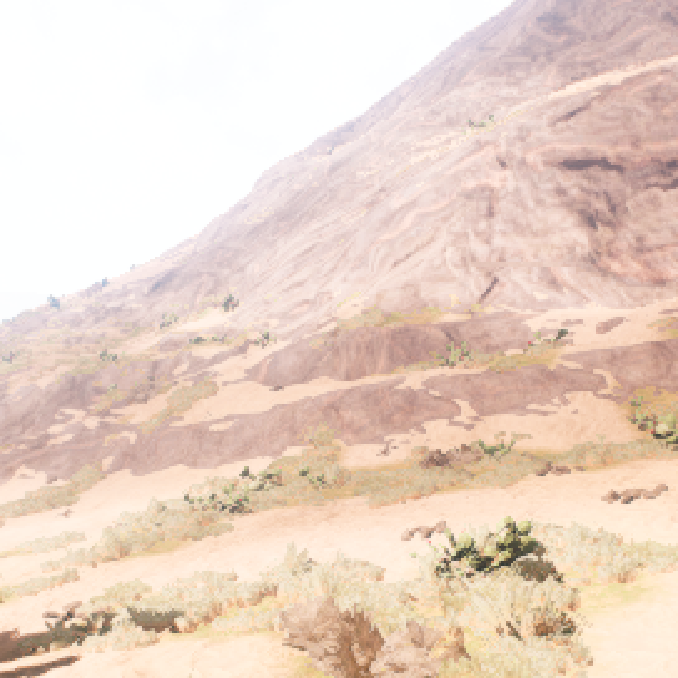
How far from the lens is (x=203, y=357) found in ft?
87.2

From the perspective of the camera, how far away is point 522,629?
509 centimetres

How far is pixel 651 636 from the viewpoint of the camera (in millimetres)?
5058

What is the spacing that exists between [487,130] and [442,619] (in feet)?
86.8

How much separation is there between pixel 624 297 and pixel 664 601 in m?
18.4

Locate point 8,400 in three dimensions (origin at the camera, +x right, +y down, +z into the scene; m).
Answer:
(-11.45, 2.26, 27.71)

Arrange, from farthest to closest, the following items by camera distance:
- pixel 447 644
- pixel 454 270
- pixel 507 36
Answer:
1. pixel 507 36
2. pixel 454 270
3. pixel 447 644

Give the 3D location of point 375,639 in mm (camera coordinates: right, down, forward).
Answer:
(226, 1878, 4717)

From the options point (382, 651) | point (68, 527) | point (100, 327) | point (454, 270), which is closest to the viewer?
point (382, 651)

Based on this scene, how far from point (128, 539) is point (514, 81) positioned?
109 ft

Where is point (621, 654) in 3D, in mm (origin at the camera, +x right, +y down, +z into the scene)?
(1813, 2016, 4813)

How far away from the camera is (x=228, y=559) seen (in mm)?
9755

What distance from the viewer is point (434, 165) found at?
30.5 metres

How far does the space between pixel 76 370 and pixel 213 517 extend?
54.4 feet

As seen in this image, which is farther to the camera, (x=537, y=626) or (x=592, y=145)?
(x=592, y=145)

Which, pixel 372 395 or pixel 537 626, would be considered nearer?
pixel 537 626

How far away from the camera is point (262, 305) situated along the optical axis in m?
29.3

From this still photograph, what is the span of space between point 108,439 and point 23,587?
13167 millimetres

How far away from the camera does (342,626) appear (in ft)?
15.8

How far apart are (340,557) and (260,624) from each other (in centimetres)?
250

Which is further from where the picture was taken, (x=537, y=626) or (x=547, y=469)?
(x=547, y=469)

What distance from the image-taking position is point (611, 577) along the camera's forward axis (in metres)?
6.28

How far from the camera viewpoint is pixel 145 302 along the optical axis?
39.5 metres
